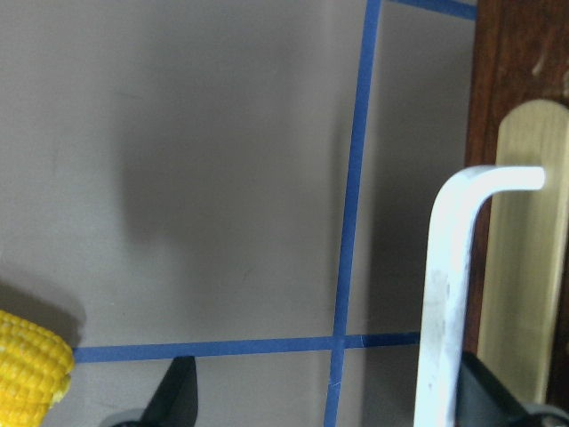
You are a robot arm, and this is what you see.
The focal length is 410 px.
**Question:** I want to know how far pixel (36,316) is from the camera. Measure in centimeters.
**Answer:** 24 cm

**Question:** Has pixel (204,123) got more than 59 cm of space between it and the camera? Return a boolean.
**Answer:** False

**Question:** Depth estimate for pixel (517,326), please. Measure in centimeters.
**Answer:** 14 cm

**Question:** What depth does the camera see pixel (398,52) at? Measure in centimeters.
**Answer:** 28 cm

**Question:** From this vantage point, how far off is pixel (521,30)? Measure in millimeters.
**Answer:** 152 mm

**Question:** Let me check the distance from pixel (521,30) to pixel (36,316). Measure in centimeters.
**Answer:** 28 cm

